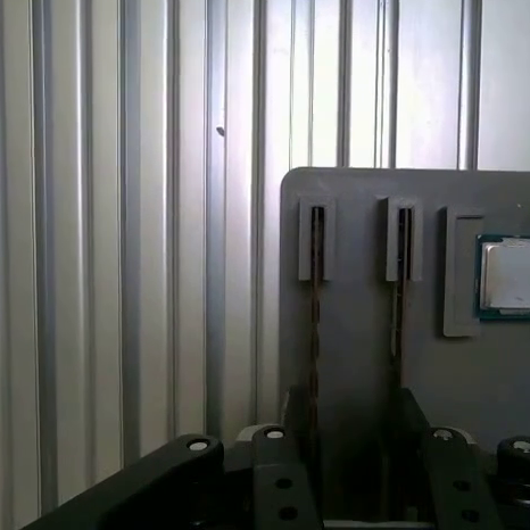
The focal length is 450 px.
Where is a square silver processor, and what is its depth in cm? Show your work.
Location: (516, 265)
Edge pixels: (515, 313), (518, 238)
Size in the image = √((518 - 515)² + (313 - 238)²) = 75 px
Physical size ≈ 3.3 cm
Depth = focal length · physical size / size in the image = 450 · 3.3 / 75 = 19.8 cm
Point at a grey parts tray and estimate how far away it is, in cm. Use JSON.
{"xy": [491, 379], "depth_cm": 21.0}
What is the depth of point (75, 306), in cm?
21.1
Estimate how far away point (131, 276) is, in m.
0.211
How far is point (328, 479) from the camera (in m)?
0.210
